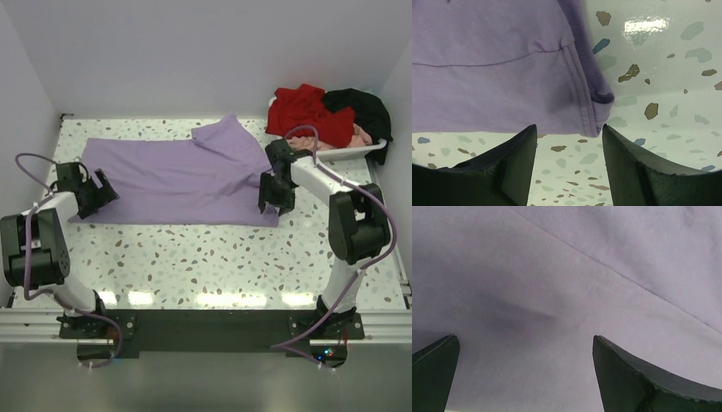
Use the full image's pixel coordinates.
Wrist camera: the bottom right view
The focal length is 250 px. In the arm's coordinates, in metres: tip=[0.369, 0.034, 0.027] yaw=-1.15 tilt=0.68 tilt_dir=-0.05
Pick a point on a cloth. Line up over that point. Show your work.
Cloth: at (553, 240)
Going straight down, the gripper lands at: (515, 329)
Offset right in the image: about 0.026 m
Offset up in the image: about 0.058 m
Image right, in the arm's axes = (cos(yaw), sin(yaw)) = (cos(-1.15), sin(-1.15)) = (0.408, -0.913)
Image up, in the arm's axes = (-sin(yaw), cos(yaw)) = (0.913, 0.408)
Move = offset right * image right + offset up * image up = 0.026 * (0.408, -0.913) + 0.058 * (0.913, 0.408) = (0.064, 0.000) m
Target = tip + move = (0.369, 0.034) + (0.064, 0.000) = (0.433, 0.034) m
Length of the move = sqrt(0.064^2 + 0.000^2) = 0.064 m
Lined up to begin with (within 0.02 m)? 0.064 >= 0.02, so no
